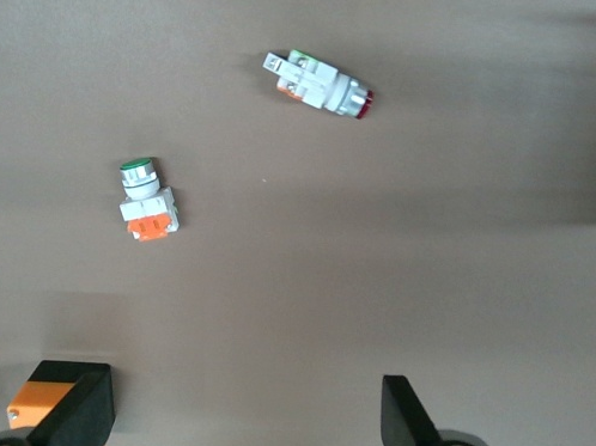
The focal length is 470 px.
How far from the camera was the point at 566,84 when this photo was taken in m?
0.378

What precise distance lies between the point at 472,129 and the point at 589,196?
126 millimetres

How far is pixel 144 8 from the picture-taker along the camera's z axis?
338 millimetres

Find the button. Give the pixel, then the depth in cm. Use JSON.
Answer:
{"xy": [149, 203], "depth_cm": 36.4}

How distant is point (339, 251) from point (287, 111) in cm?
13.2

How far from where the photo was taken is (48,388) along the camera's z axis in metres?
0.411

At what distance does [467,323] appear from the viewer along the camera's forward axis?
455 mm

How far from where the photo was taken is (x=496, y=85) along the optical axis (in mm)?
375

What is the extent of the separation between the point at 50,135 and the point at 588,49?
431mm

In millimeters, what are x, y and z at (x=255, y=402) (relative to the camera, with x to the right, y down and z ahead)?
(-44, 186, 477)

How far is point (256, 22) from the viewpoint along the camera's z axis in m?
0.347

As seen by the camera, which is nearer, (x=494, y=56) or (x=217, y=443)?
(x=494, y=56)

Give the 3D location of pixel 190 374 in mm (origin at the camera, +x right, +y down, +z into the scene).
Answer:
(-108, 153, 460)

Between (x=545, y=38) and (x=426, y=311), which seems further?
(x=426, y=311)

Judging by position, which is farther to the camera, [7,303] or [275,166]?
[7,303]

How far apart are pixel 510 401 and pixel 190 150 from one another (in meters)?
0.413

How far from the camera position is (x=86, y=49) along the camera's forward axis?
344 mm

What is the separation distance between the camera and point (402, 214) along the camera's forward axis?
41.0 centimetres
